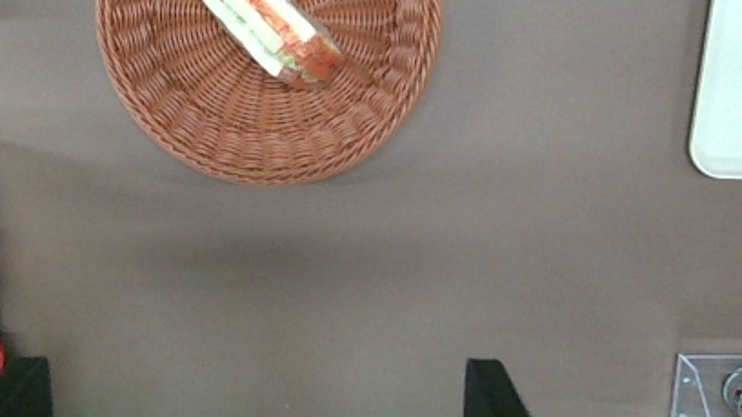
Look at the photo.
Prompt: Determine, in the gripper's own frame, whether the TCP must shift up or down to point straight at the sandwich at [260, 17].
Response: Up

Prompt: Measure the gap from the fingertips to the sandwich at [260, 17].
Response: Approx. 412 millimetres

